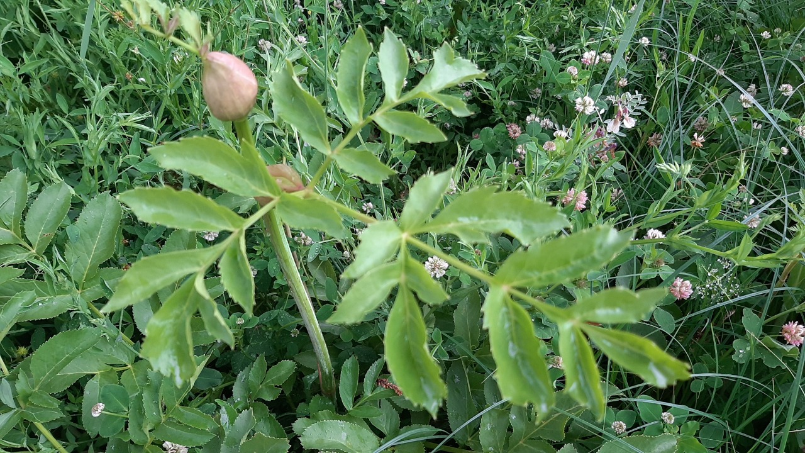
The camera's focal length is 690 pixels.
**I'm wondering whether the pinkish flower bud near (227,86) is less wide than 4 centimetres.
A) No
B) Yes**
B) Yes

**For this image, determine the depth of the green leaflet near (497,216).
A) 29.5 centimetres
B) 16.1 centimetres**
A) 29.5 centimetres

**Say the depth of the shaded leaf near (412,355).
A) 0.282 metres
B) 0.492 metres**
A) 0.282 metres

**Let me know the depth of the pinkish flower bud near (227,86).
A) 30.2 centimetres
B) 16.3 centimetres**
A) 30.2 centimetres

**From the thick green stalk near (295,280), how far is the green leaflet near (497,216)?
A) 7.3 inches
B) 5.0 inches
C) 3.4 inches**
B) 5.0 inches

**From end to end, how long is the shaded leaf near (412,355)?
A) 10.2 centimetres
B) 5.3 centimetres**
B) 5.3 centimetres

